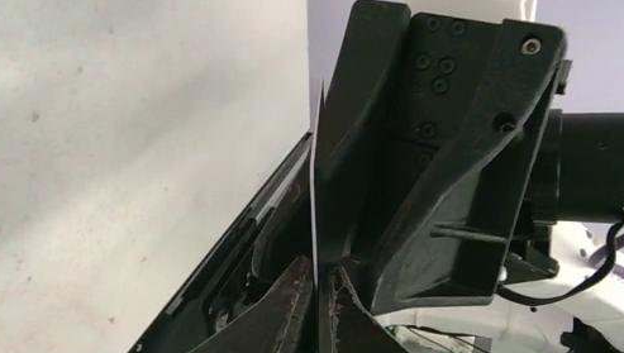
Depth comparison of the spot at pixel (385, 223) and the spot at pixel (214, 219): the farther is the spot at pixel (214, 219).
Depth comparison of the spot at pixel (229, 53) and the spot at pixel (43, 220): the farther is the spot at pixel (229, 53).
Depth comparison of the spot at pixel (557, 349) and the spot at pixel (465, 56): the farther is the spot at pixel (557, 349).
The spot at pixel (385, 223) lies at a distance from the spot at pixel (229, 53) of about 351 mm.
From the viewpoint of this photo, the spot at pixel (581, 261) is 362 mm away.
